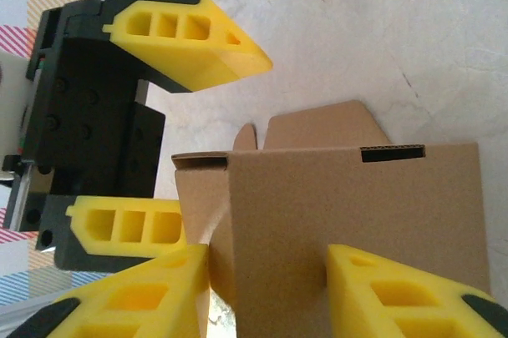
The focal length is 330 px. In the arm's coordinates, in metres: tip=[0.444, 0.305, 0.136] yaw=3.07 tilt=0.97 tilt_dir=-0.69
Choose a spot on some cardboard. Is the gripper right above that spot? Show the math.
Cardboard: pixel (270, 208)
Where the gripper would land: (268, 262)
Error right in the image: about 0.008 m
Error up in the image: about 0.018 m
Image right, in the arm's axes = (cos(yaw), sin(yaw)) = (cos(3.07), sin(3.07)) = (-0.997, 0.072)
Image up, in the arm's axes = (-sin(yaw), cos(yaw)) = (-0.072, -0.997)
Move = error right * image right + error up * image up = 0.008 * (-0.997, 0.072) + 0.018 * (-0.072, -0.997) = (-0.009, -0.017) m
New position = tip + move = (0.444, 0.305) + (-0.009, -0.017) = (0.435, 0.288) m
Distance to move = sqrt((-0.009)^2 + (-0.017)^2) = 0.019 m
Lined up (within 0.02 m)? 0.019 < 0.02, so yes
